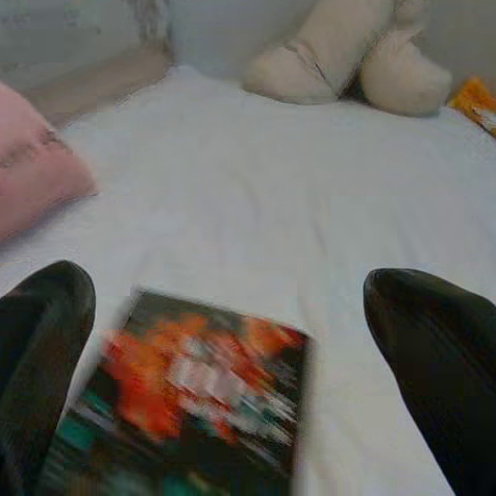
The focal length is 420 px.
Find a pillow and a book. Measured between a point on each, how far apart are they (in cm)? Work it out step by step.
Pillow: at (312, 69), depth ≈ 94.4 cm
Book: at (187, 410), depth ≈ 25.7 cm
Gap across the image ≈ 55.7 cm
Depth gap = 94.4 - 25.7 = 68.7 cm
Distance = √(gap across the image² + depth gap²) = √(55.7² + 68.7²) = 88.4 cm
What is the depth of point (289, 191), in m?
0.56
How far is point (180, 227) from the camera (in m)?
0.45
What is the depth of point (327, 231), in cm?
47.7
